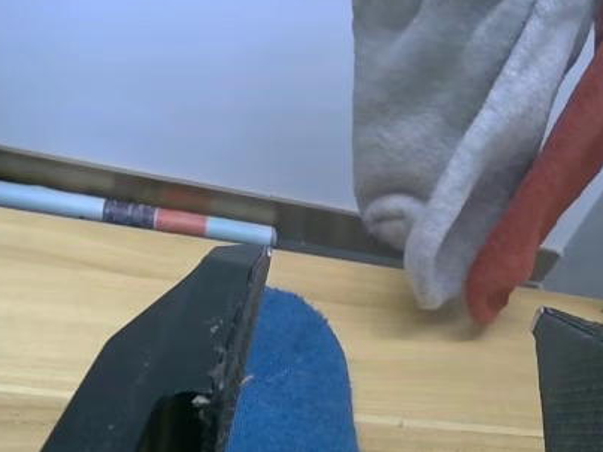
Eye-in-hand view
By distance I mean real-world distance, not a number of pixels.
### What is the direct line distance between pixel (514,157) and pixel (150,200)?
88.4 cm

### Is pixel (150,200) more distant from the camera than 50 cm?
yes

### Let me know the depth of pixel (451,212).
27.7 cm

